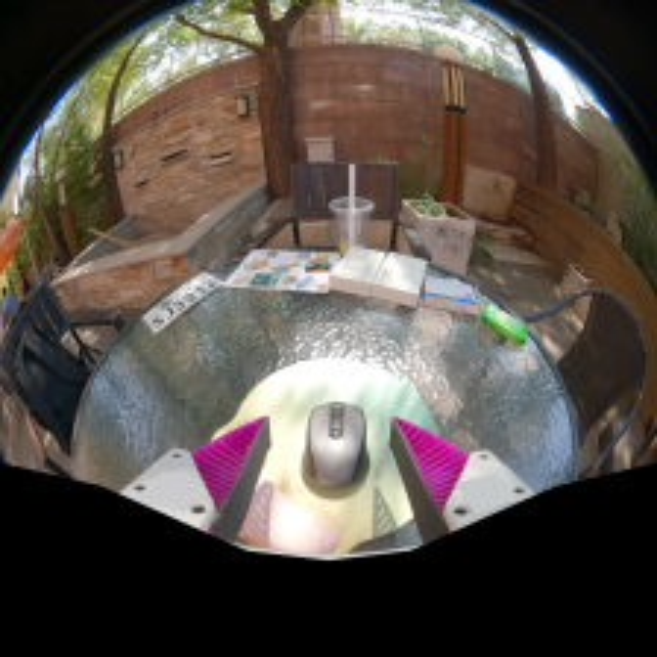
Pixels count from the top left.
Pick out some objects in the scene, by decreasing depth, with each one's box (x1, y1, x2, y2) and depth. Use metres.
stone planter: [402, 199, 475, 276]; 1.505 m
black patio chair: [246, 161, 431, 261]; 1.018 m
sticker sheet: [226, 249, 340, 293]; 0.507 m
white lettered sign: [141, 273, 223, 334]; 0.474 m
clear plastic cup: [328, 197, 375, 255]; 0.465 m
open white book: [425, 276, 481, 314]; 0.395 m
green plastic object: [481, 305, 528, 343]; 0.349 m
gray computer mouse: [305, 402, 367, 490]; 0.207 m
round mouse pad: [211, 358, 437, 554]; 0.192 m

